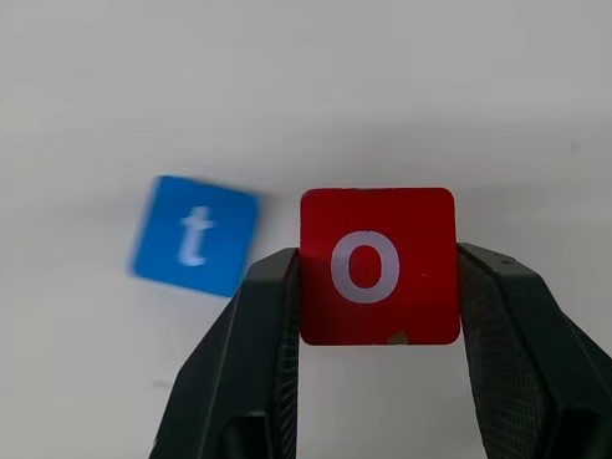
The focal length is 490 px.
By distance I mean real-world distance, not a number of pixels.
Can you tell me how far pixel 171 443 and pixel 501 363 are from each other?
0.153ft

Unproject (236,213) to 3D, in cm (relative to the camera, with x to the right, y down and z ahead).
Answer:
(-2.0, -0.5, 14.2)

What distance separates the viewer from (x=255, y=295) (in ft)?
0.252

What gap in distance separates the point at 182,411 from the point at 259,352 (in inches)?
0.47

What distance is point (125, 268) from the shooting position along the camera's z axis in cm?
14.7

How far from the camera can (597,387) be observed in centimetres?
6.0

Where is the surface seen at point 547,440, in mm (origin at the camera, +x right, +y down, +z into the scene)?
(30, 26, 60)

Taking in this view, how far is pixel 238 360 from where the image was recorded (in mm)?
66

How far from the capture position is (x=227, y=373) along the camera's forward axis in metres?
0.065

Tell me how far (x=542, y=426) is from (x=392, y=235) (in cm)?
4.3

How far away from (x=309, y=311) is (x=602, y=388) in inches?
1.96

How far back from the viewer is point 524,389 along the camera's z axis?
0.064m

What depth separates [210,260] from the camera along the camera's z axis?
139mm

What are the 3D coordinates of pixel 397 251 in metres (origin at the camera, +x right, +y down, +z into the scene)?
(0.018, 0.004, 0.093)

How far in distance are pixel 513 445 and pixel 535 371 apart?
1.4 cm

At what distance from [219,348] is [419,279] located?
4.2cm

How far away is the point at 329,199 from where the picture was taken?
95 millimetres

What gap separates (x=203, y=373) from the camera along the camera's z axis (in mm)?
66
